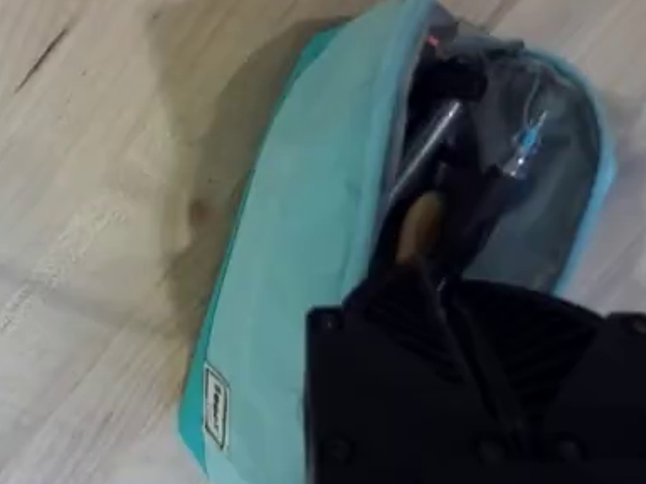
- What is the depth value of the spot at pixel 140,32 in centimetres? Leave out the unit.
= 24.1
- What depth would a depth sensor at the camera report for the spot at pixel 95,73 in centimetres? Leave out the unit.
= 24.0
- Estimate how far from the lens the spot at pixel 24,257 is. In centimetres, please. Leave out the unit.
= 25.4
- distance camera the spot at pixel 10,46
In centimetres, please. Leave out the unit.
= 22.9
- Find the depth of the spot at pixel 582,204. In centimetres, please. Leave out the unit.
= 22.2
- What depth does the camera see the spot at pixel 503,185 at in centimetres? Leave out the unit.
= 23.5
- The spot at pixel 24,257 and the spot at pixel 10,46: distance in centimetres? Leave out the unit.
= 8.5
- Say how far the spot at pixel 95,73 is from the spot at pixel 140,32. In centimetres, please. Leave out the unit.
= 2.4
